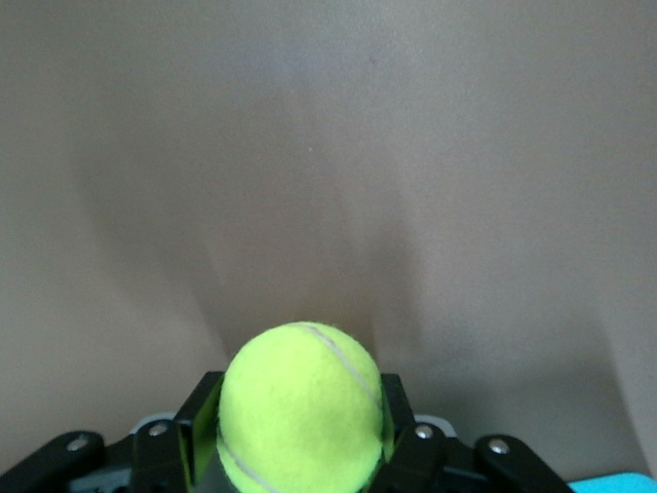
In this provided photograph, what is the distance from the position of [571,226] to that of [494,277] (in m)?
0.037

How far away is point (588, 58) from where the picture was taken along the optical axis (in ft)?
0.508

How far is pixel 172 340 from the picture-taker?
189 millimetres

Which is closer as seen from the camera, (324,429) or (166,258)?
(324,429)

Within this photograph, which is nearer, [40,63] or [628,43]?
[628,43]

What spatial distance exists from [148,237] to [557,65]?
0.190 m

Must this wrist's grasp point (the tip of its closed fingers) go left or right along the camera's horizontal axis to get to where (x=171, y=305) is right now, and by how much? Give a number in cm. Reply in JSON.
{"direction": "left", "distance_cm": 6.4}

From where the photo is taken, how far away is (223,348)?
18.6 cm

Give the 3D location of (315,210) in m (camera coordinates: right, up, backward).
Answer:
(-0.007, 0.017, -0.174)

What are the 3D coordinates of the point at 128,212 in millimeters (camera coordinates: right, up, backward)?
(-95, 17, -185)

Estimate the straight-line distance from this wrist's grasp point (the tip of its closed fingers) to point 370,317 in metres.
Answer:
0.042

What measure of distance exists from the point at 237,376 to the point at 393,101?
0.409 feet

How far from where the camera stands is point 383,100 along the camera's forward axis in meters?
0.166

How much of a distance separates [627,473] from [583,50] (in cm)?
17.6

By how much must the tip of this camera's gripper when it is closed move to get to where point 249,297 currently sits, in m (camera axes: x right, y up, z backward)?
(-0.026, 0.037, -0.018)

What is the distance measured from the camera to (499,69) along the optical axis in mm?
159

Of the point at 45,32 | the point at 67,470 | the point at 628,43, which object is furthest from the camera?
the point at 45,32

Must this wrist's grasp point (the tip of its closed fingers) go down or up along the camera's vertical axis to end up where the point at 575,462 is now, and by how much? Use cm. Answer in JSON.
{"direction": "down", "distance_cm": 3.3}

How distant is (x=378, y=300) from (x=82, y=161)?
15.2 cm

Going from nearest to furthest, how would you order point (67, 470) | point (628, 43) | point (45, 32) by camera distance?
1. point (67, 470)
2. point (628, 43)
3. point (45, 32)

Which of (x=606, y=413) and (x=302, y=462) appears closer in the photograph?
(x=302, y=462)

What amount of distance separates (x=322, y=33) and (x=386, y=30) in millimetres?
27

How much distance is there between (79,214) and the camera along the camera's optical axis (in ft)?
0.618

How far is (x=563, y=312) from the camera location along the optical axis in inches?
6.50

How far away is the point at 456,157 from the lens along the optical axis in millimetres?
165

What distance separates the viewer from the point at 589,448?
169 millimetres

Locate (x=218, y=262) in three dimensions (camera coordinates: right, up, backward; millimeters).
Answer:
(-52, -6, -182)
